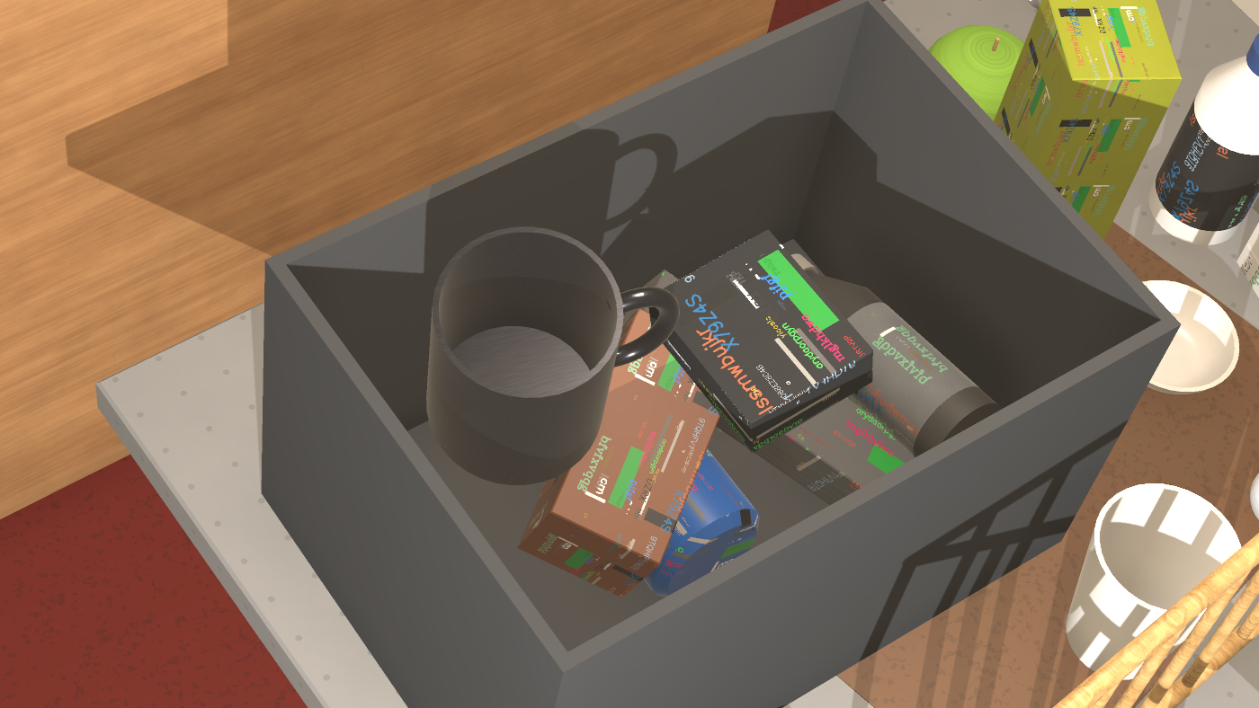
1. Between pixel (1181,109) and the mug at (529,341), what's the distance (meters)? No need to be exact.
Approximately 0.6 meters.
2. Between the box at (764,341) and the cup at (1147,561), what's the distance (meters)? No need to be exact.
Approximately 0.3 meters.
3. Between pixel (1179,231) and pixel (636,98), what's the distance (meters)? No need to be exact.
Approximately 0.4 meters.
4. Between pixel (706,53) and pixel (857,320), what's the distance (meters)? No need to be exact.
Approximately 0.8 meters.
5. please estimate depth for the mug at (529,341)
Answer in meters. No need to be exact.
Close to 1.3 meters.
